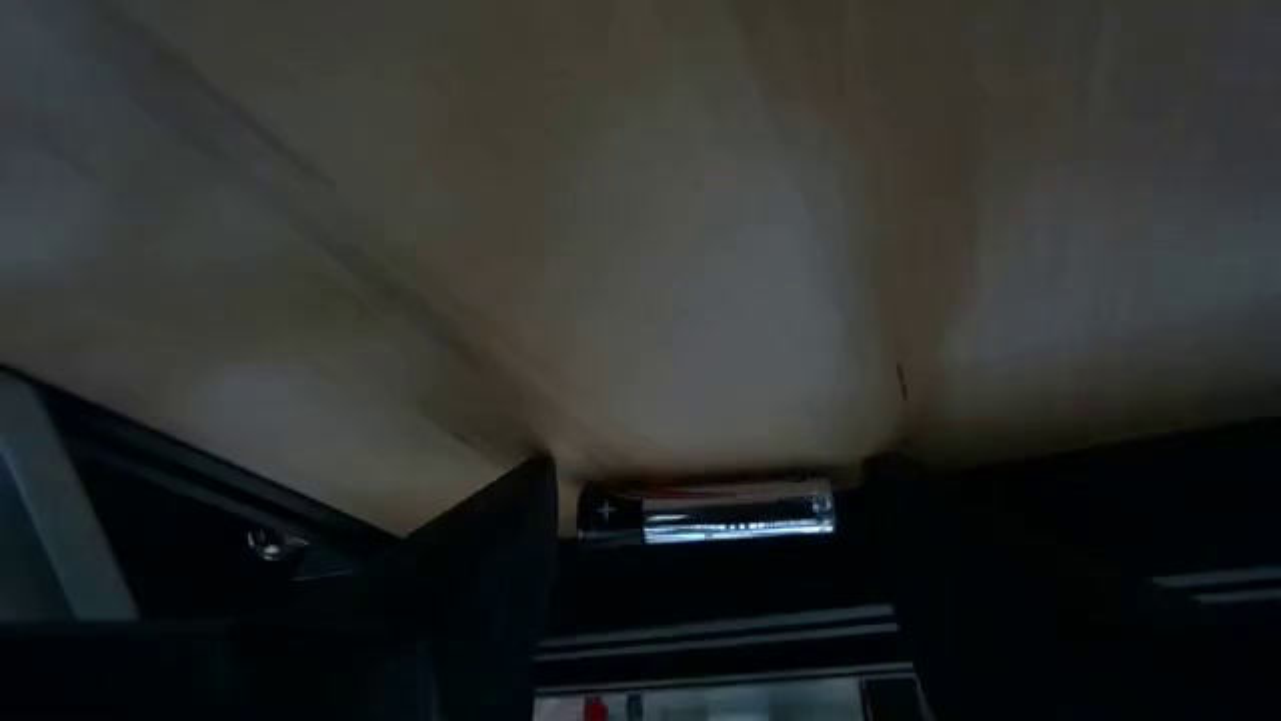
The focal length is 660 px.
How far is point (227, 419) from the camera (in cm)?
10.5
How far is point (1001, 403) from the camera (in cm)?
9.5
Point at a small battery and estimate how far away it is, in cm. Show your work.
Location: (771, 507)
Edge pixels: (578, 517), (834, 504)
Size in the image = sqrt((834 - 578)^2 + (517 - 504)^2) = 256 px
Real size: about 4.6 cm
Distance = focal length * real size / size in the image = 660 * 4.6 / 256 = 11.9 cm
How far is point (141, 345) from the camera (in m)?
0.086
